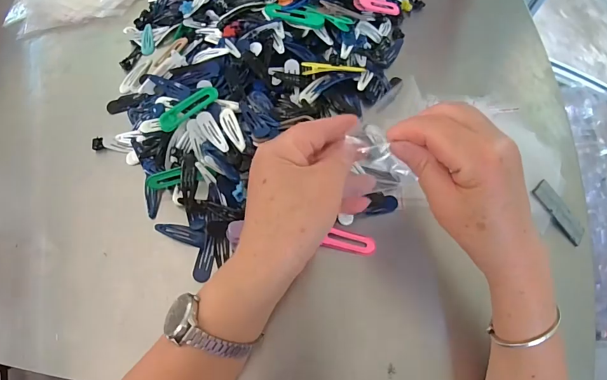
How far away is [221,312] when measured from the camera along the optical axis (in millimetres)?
217

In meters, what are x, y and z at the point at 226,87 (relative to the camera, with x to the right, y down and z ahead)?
(-0.069, -0.096, 0.345)

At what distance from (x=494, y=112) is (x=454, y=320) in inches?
8.56

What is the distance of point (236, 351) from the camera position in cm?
23.4

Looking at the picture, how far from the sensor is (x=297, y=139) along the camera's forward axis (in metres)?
0.251

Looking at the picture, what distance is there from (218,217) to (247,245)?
8.4 cm

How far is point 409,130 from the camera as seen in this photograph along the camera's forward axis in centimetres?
23.7

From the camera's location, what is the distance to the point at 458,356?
0.336 m

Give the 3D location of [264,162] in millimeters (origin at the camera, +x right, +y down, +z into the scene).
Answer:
(-24, -18, 245)

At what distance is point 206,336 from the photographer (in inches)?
8.51

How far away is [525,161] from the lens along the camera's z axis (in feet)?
1.165

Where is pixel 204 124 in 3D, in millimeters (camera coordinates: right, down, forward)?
(-84, -59, 329)

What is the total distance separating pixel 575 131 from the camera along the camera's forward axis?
697 mm

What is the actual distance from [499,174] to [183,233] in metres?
0.241

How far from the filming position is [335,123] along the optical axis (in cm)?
27.4
